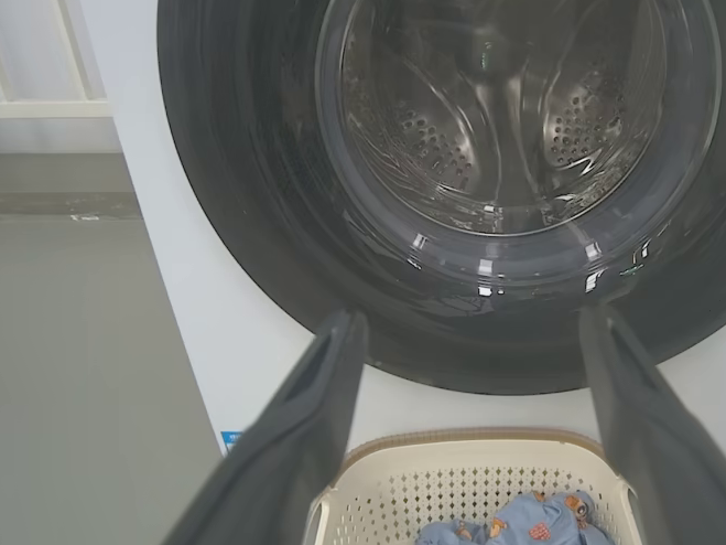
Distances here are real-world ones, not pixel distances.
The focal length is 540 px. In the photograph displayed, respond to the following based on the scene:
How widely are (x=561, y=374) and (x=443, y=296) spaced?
0.126 metres

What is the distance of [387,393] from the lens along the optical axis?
0.552 meters

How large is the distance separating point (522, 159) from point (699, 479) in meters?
0.419

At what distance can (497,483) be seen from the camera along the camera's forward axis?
57.4 cm

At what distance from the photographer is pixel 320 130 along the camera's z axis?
42.6cm

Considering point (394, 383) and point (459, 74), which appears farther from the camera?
point (394, 383)

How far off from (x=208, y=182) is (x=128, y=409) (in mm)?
512

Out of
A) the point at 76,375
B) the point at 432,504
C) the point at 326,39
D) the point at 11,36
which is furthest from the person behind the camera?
the point at 11,36

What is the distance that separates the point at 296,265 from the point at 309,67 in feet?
0.495

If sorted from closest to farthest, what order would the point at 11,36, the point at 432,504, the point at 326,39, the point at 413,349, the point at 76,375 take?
the point at 326,39 → the point at 413,349 → the point at 432,504 → the point at 76,375 → the point at 11,36

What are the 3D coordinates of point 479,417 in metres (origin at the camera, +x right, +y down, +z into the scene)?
(0.117, 0.148, 0.557)

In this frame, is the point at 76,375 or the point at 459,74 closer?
the point at 459,74

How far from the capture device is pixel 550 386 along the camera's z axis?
0.477 m

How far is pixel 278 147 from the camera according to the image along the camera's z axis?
1.370ft

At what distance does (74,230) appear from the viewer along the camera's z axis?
129.5 centimetres

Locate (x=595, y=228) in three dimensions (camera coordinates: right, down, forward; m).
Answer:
(0.203, -0.036, 0.455)

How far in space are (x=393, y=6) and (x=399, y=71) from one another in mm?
51

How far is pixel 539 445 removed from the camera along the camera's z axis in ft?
1.795

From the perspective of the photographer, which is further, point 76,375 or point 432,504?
point 76,375

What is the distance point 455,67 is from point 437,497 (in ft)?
1.406

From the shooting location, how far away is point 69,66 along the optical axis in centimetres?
122.1

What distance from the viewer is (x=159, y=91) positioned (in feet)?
1.375

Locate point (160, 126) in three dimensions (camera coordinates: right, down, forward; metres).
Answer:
(-0.147, -0.108, 0.435)
